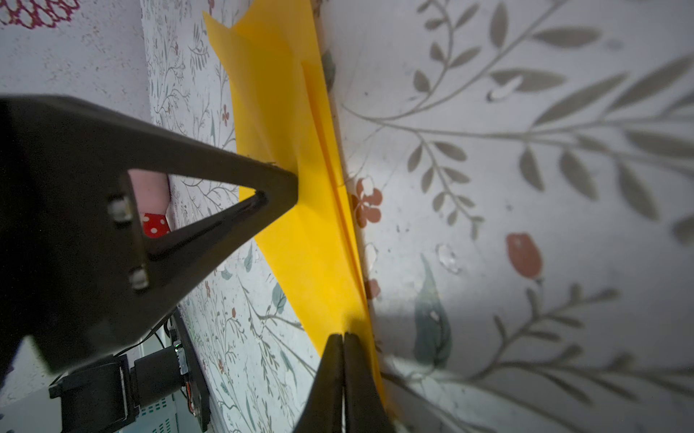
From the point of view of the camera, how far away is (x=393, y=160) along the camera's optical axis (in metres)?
0.076

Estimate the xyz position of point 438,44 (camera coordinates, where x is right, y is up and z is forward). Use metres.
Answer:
(0.024, 0.040, 0.062)

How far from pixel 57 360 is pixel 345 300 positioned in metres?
0.081

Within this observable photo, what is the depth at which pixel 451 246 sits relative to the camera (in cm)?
6.5

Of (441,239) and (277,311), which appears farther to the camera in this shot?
(277,311)

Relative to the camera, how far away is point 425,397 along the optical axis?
7.6 centimetres

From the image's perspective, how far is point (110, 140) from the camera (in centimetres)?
6.0

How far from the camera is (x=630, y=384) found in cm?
4.4

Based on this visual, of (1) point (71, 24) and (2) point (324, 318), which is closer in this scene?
(2) point (324, 318)

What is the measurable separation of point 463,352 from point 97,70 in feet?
2.261

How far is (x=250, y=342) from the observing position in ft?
0.607

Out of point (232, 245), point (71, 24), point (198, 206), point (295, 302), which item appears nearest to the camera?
point (232, 245)

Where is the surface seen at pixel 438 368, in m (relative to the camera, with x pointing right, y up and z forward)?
(0.027, -0.044, 0.071)

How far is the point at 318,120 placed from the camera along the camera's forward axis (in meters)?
0.097

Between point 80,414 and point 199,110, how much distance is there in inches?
13.49

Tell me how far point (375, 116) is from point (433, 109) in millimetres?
20

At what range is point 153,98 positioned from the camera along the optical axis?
1.396 feet
